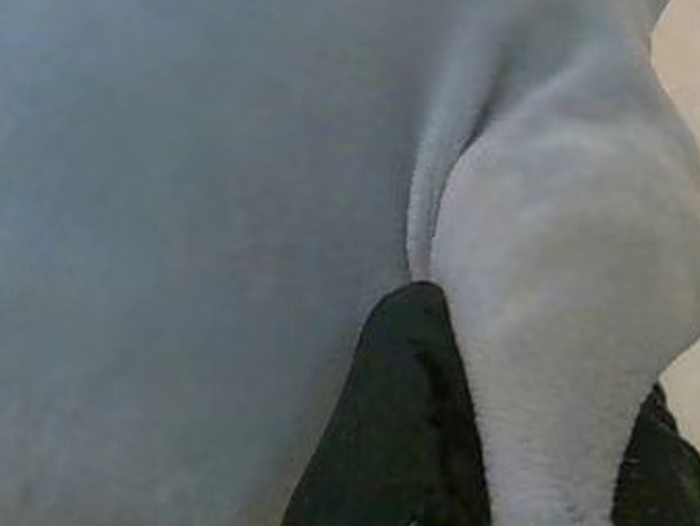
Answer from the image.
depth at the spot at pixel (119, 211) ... 9.7 centimeters
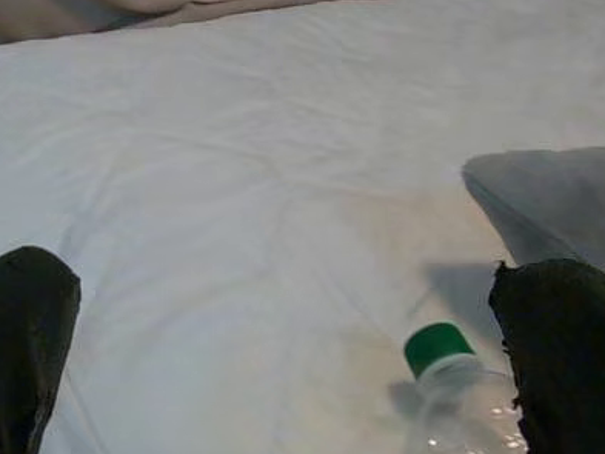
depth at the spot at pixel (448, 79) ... 65.3 centimeters
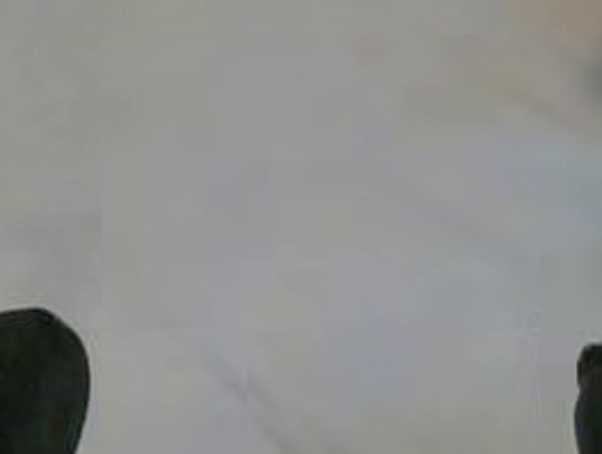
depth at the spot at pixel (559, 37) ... 45.1 centimeters
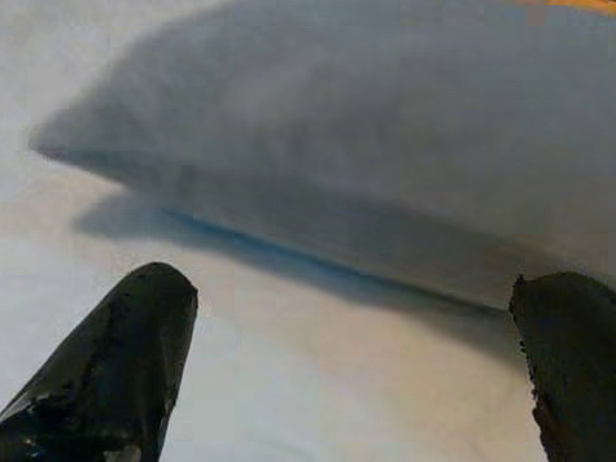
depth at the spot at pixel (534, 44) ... 27.2 centimeters
